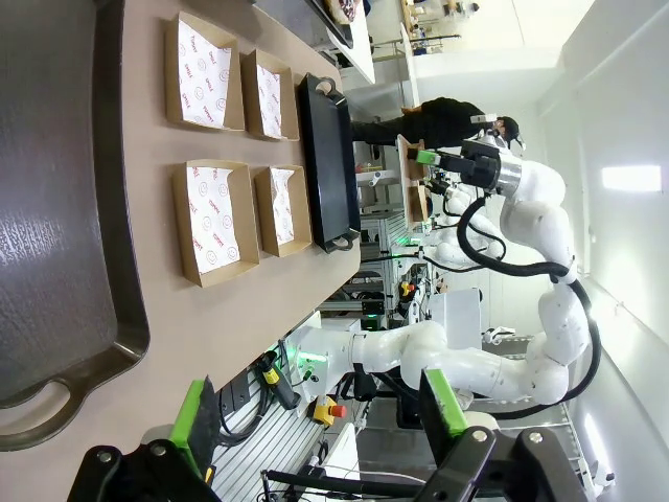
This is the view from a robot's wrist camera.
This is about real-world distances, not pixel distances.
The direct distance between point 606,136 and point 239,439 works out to 3.77 metres.
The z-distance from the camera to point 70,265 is 0.27 metres.
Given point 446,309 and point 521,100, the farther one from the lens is point 521,100.
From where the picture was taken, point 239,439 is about 0.72 metres away.
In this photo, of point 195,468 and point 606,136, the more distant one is point 606,136.
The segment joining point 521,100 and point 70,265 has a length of 5.29 metres.
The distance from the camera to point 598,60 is 2.55 metres.
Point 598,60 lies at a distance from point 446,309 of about 2.79 metres.
